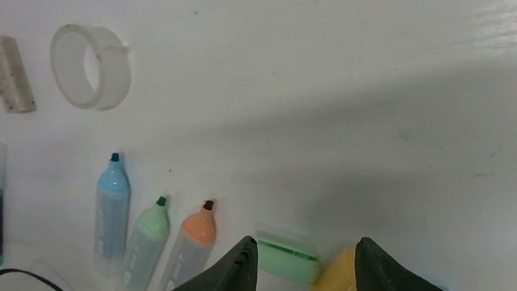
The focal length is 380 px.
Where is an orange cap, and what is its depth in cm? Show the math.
Location: (200, 226)
Edge pixels: (183, 222), (214, 222)
Apparent span = 214 - 183 = 31 px
True span ~ 2.0 cm
Distance from the camera = focal length * true span / apparent span = 380 * 2.0 / 31 = 24.5 cm
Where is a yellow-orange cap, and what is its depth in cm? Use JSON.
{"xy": [335, 290], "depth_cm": 20.1}
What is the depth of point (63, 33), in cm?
23.3
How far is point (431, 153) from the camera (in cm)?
17.6
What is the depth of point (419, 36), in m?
0.165
